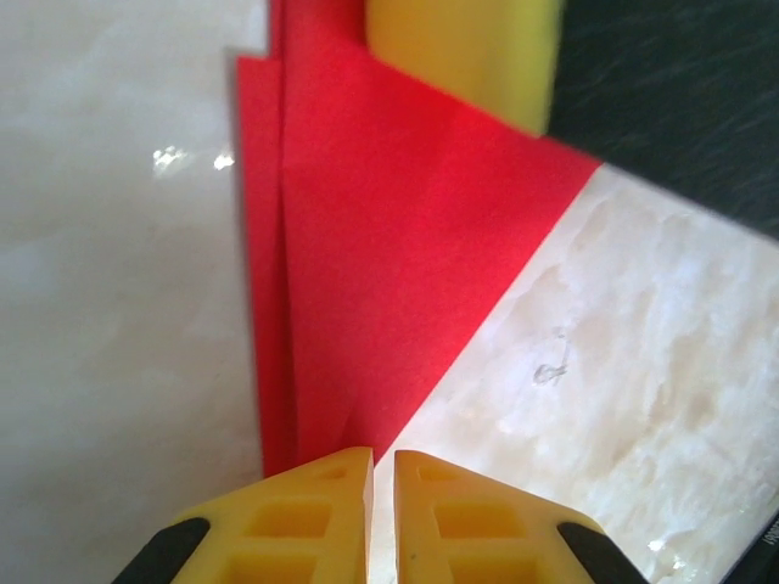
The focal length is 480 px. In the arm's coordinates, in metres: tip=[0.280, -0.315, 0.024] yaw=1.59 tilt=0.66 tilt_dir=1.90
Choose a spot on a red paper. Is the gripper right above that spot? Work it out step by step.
Red paper: at (420, 203)
Going straight down, the gripper lands at: (365, 454)
Gap right in the picture ≈ 0.012 m
Gap up in the picture ≈ 0.051 m
Picture right, in the arm's axes = (cos(yaw), sin(yaw)) = (cos(1.59), sin(1.59)) = (-0.019, 1.000)
Picture up, in the arm's axes = (-sin(yaw), cos(yaw)) = (-1.000, -0.019)
Move = gap right · picture right + gap up · picture up = 0.012 · (-0.019, 1.000) + 0.051 · (-1.000, -0.019) = (-0.051, 0.011) m
New position = tip + move = (0.280, -0.315) + (-0.051, 0.011) = (0.229, -0.304) m
Distance to move = √((-0.051)² + 0.011²) = 0.052 m
Lined up (within 0.02 m)? 0.052 ≥ 0.02, so no
